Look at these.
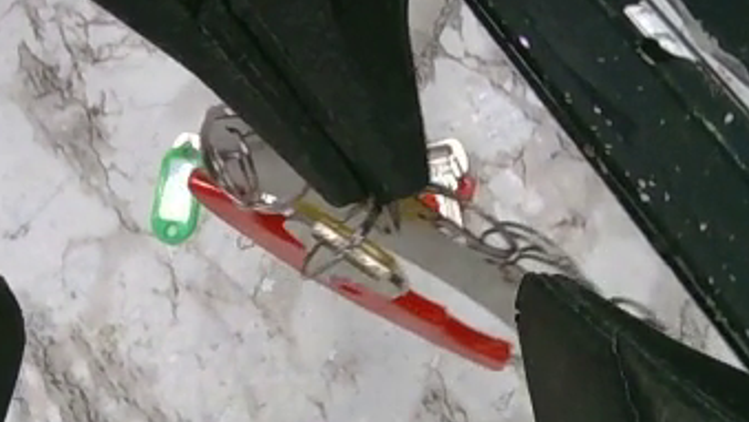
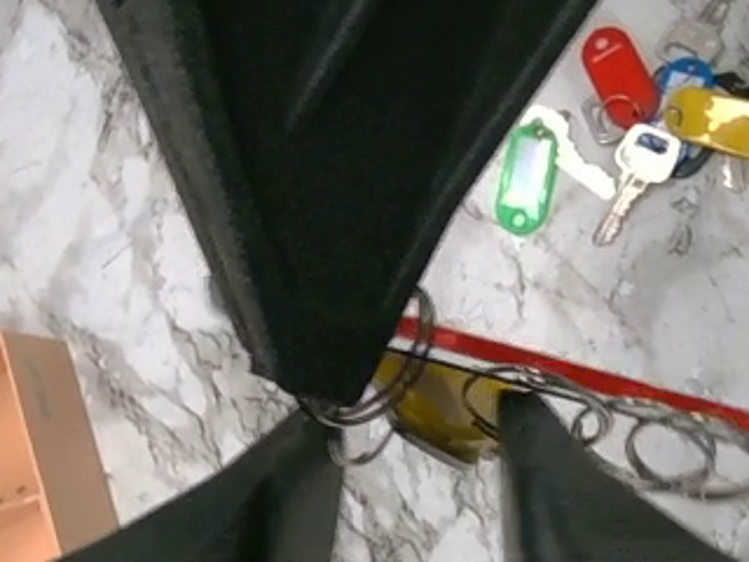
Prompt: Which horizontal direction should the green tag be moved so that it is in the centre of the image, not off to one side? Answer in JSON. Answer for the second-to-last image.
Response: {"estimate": "right"}

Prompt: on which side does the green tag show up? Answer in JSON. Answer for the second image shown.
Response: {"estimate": "right"}

